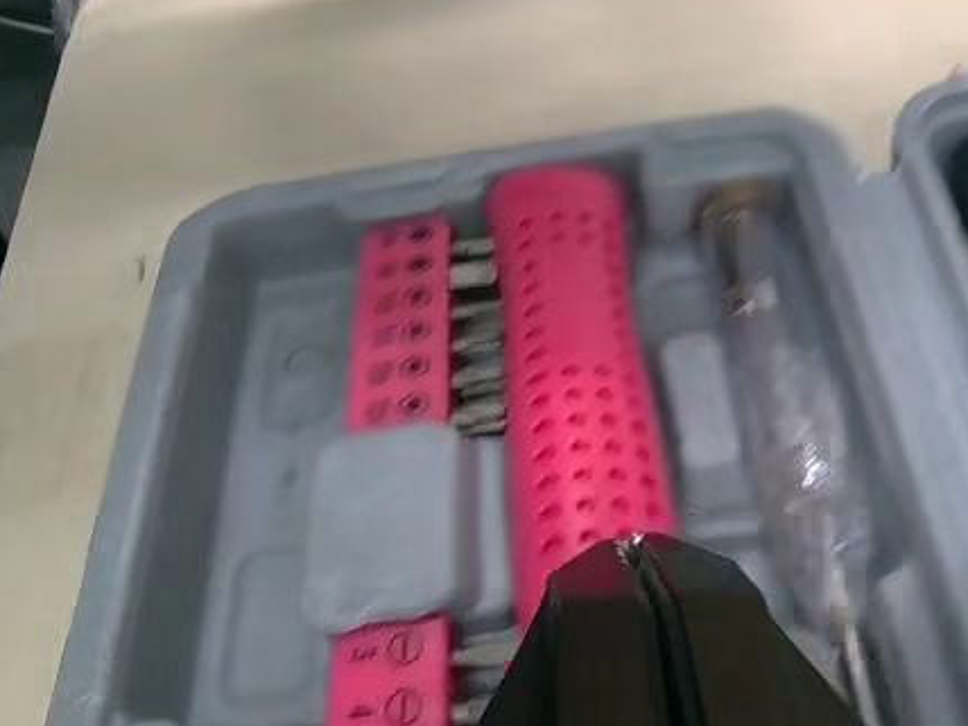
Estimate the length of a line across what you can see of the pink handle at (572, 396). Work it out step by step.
Real size ≈ 2.2 cm
Opposite edges: (508, 401), (652, 391)
Size in the image = √((652 − 508)² + (401 − 391)²) = 144 px
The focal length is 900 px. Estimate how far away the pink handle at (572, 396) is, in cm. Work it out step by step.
Depth = focal length × real size ÷ size in the image = 900 × 2.2 ÷ 144 = 13.8 cm
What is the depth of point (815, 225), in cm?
14.0
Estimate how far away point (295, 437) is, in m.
0.155
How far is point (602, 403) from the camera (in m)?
0.129
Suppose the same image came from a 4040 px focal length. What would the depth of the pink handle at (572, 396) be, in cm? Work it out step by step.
Depth = focal length × real size ÷ size in the image = 4040 × 2.2 ÷ 144 = 61.7 cm
